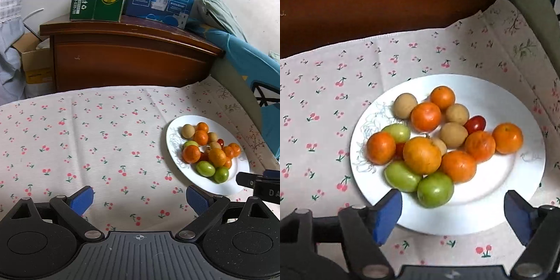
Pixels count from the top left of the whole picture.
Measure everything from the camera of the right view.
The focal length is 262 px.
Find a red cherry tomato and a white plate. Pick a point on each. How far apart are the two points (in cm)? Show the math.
Red cherry tomato: pixel (475, 124), depth ≈ 27.2 cm
White plate: pixel (508, 178), depth ≈ 24.8 cm
Gap across the image ≈ 6.1 cm
Depth gap = 27.2 − 24.8 = 2.4 cm
Straight-line distance = √(gap across the image² + depth gap²) = √(6.1² + 2.4²) = 6.6 cm
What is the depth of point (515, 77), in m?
0.315
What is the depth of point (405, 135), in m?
0.260
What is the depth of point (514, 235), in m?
0.219
